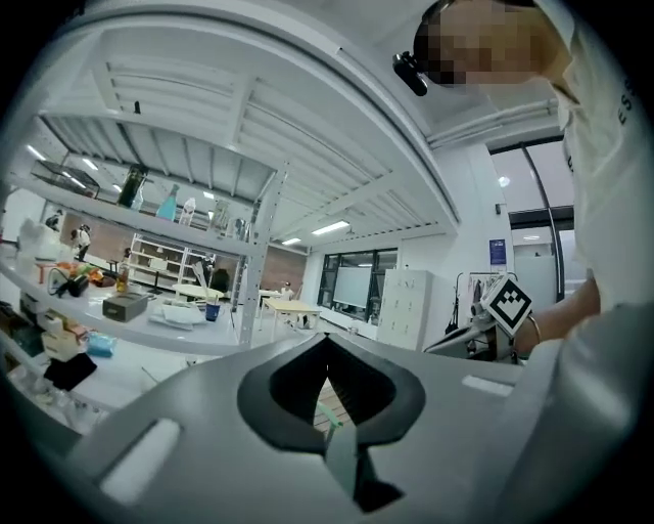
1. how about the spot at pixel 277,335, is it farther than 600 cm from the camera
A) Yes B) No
B)
